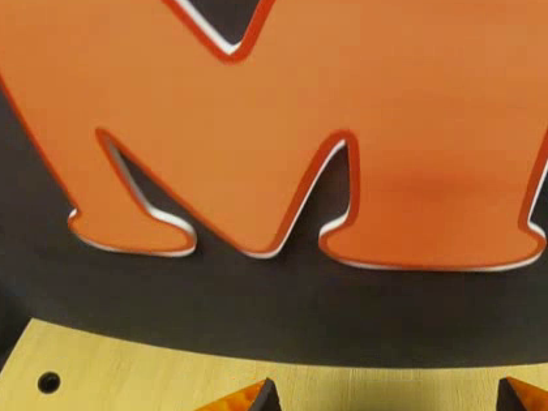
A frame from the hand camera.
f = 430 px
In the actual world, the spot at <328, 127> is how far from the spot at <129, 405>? Approximately 0.628 m.
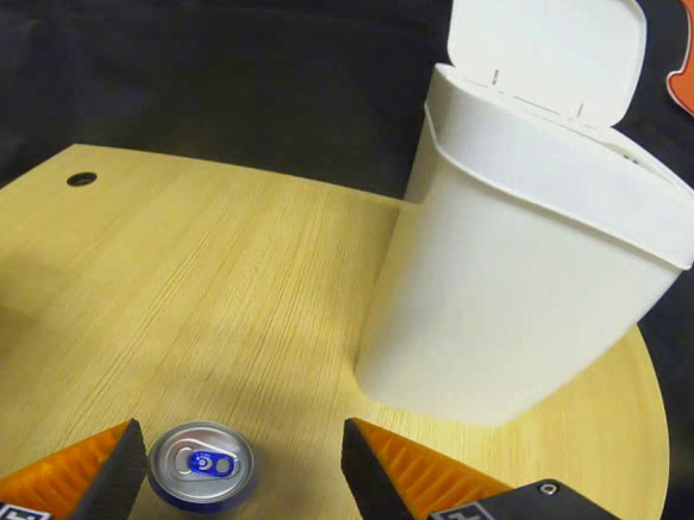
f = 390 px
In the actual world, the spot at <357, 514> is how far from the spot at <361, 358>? Approximately 0.148 m.
